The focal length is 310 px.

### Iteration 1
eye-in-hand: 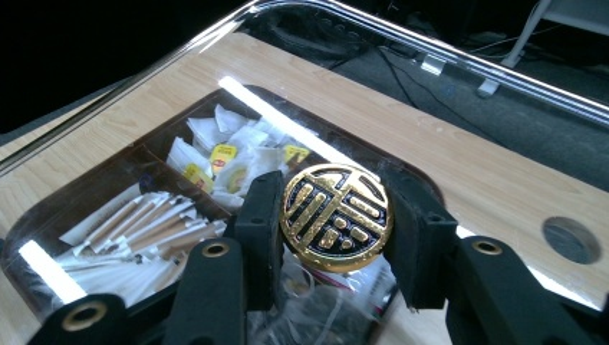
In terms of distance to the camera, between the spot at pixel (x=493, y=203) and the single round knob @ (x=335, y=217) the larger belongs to the spot at pixel (x=493, y=203).
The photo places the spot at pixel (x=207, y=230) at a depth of 9.2 in.
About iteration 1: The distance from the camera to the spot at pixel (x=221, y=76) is 17.6 in.
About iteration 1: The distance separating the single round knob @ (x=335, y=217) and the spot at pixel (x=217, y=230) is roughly 6.5 in.

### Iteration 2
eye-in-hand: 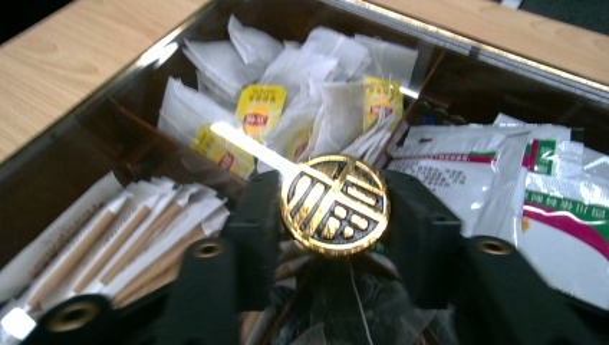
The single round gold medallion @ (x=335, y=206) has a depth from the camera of 3.5 in.
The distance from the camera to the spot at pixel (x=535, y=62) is 5.9 in.
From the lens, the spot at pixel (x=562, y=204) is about 5.1 in away.
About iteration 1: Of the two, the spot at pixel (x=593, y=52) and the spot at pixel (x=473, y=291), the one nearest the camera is the spot at pixel (x=473, y=291).
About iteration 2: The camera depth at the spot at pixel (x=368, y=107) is 6.7 in.
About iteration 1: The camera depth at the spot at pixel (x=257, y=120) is 12.9 in.
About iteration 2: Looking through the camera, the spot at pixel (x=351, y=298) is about 4.2 in away.
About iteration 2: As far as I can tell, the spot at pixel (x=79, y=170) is 5.8 in from the camera.
